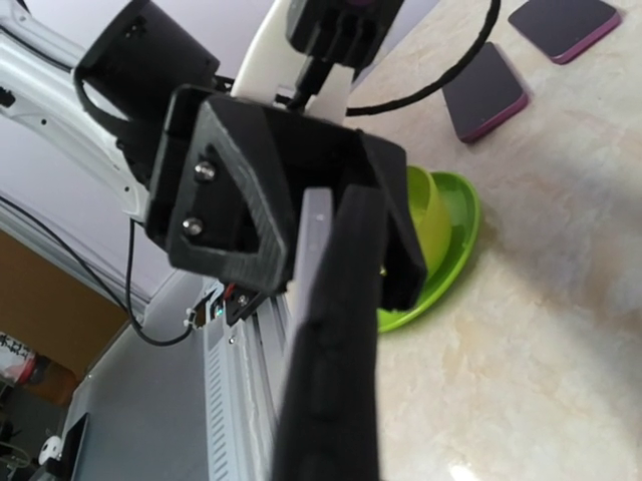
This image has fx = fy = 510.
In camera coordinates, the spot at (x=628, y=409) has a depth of 210 mm.
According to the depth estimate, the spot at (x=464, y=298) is 335 mm from the camera.
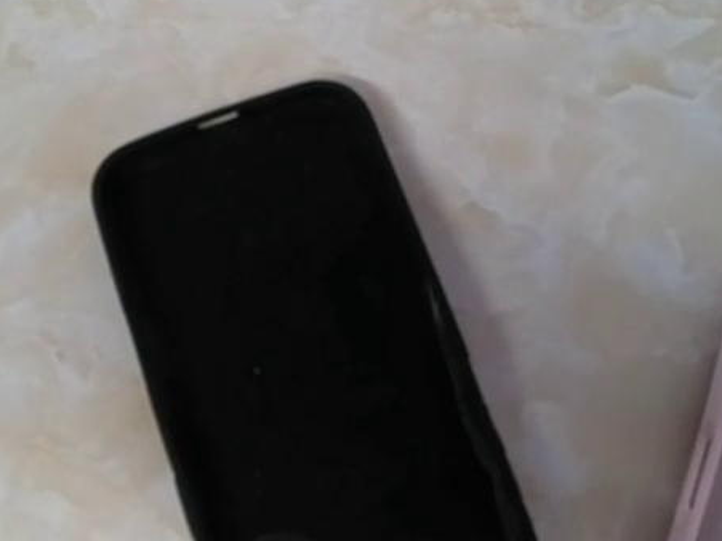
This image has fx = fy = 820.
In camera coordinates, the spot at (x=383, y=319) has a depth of 201 mm.
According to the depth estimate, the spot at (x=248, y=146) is 212 mm from the camera.
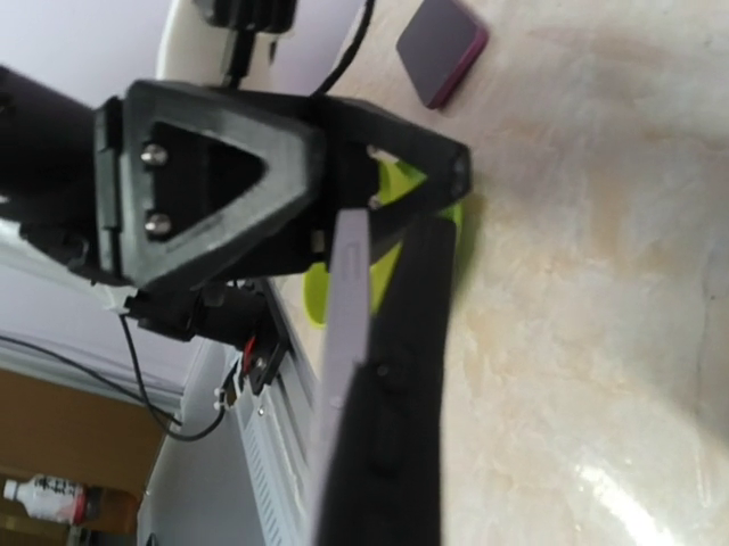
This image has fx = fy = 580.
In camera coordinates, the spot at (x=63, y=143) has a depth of 231 mm.
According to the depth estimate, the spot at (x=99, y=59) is 673 mm from the camera.
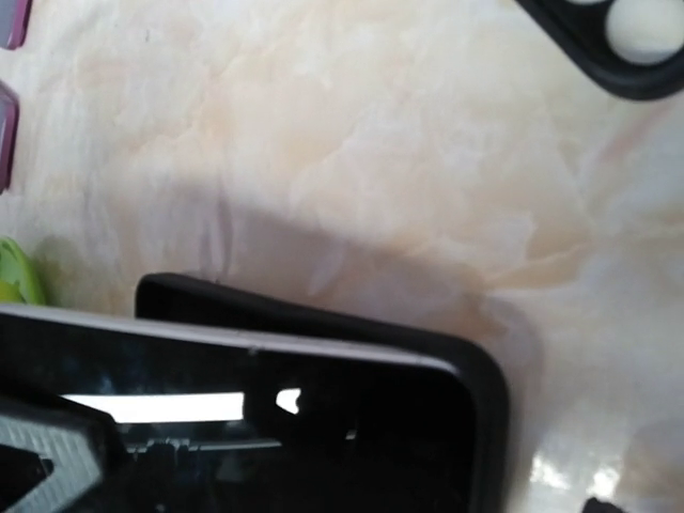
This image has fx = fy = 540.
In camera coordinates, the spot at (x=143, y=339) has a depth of 124 mm.
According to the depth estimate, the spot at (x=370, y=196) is 142 mm from the camera.
